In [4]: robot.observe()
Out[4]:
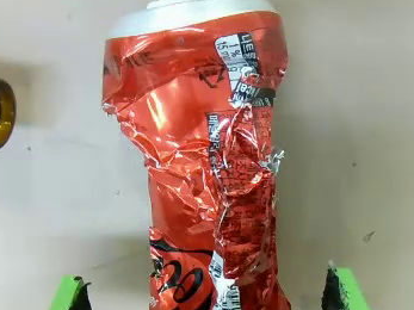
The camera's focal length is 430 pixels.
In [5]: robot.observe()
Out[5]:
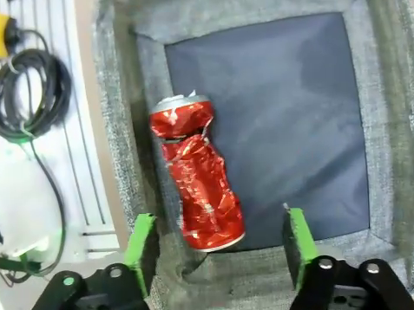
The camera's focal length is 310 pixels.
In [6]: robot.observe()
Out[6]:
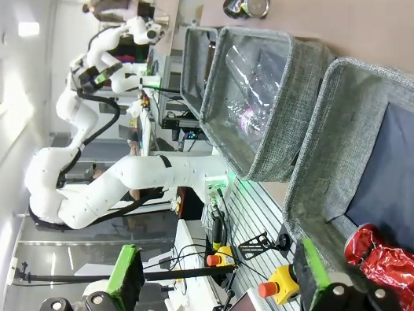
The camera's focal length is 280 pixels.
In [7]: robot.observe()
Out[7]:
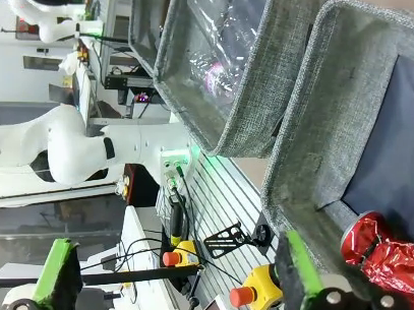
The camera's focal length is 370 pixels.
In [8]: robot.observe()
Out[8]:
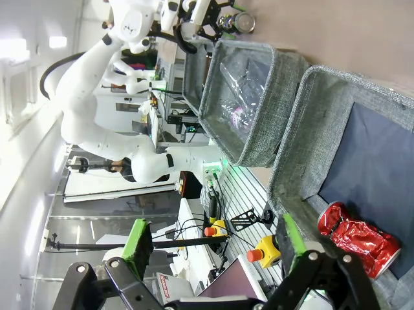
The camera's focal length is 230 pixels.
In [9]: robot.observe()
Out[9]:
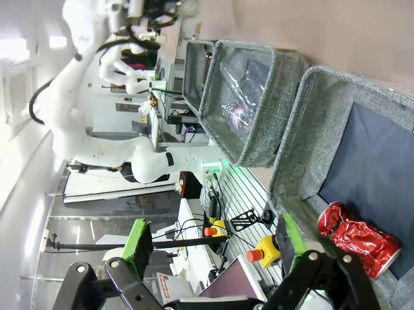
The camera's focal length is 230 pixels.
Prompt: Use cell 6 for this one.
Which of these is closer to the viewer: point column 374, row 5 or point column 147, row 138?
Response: Point column 374, row 5

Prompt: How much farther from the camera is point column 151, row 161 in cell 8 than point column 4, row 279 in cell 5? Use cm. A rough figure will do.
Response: 43 centimeters

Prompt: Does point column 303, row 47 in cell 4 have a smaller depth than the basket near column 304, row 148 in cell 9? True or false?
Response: True

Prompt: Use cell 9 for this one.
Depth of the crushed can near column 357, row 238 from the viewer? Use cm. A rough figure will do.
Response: Roughly 24 centimeters

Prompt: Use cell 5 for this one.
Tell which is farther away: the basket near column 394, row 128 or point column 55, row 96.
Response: Point column 55, row 96

